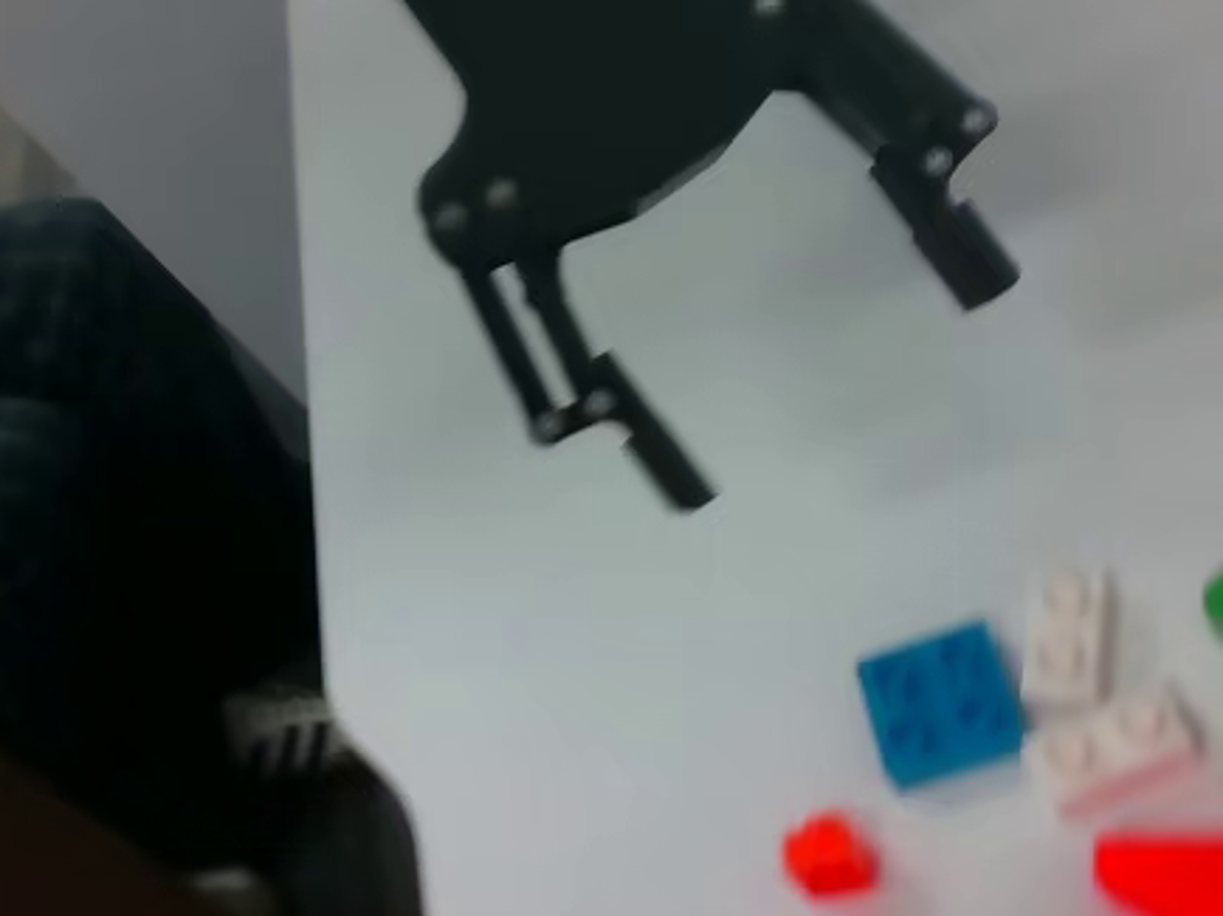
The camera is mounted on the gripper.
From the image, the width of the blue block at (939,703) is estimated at 3.3 centimetres.
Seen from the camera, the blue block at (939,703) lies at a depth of 37.5 centimetres.
